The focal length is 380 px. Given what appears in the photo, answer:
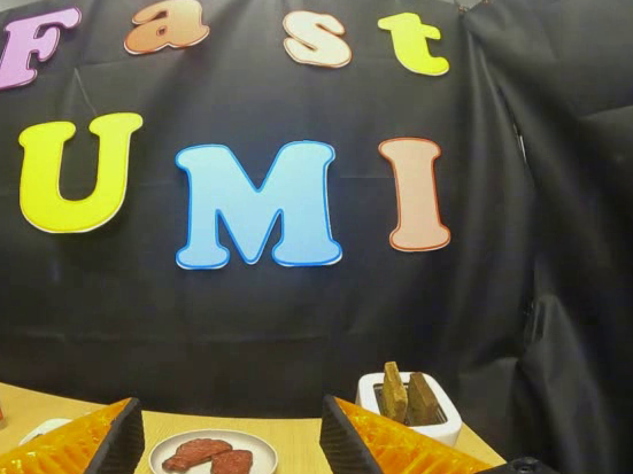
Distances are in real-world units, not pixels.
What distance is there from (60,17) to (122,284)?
0.83m

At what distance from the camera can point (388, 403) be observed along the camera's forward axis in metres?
0.40

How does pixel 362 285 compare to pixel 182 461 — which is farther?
pixel 362 285

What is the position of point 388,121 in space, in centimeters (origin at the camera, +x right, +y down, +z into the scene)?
(18.8, -31.8, 85.2)

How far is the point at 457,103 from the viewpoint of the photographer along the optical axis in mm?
914

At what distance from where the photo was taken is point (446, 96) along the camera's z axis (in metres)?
0.91

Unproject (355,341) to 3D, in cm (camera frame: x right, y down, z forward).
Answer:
(9.1, 25.1, 76.0)

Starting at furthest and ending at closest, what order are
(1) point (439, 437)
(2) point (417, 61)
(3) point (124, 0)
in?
(2) point (417, 61), (3) point (124, 0), (1) point (439, 437)

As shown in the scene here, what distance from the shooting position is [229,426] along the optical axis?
581 mm

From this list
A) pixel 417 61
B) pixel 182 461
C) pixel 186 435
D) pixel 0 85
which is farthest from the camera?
pixel 417 61

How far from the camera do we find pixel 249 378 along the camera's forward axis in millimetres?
702

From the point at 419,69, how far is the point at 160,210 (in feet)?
2.68

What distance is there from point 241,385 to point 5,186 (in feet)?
2.38

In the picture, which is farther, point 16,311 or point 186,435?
point 16,311

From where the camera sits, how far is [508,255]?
821 millimetres

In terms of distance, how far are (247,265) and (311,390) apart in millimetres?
338

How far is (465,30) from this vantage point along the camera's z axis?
39.01 inches

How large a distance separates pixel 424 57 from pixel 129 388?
1.24m

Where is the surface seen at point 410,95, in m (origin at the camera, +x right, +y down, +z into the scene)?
(0.265, -0.415, 0.883)

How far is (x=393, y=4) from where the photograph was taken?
954 millimetres

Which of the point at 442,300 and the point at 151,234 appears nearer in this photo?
the point at 151,234

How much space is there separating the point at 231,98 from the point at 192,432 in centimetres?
77.0

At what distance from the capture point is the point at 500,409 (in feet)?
2.36
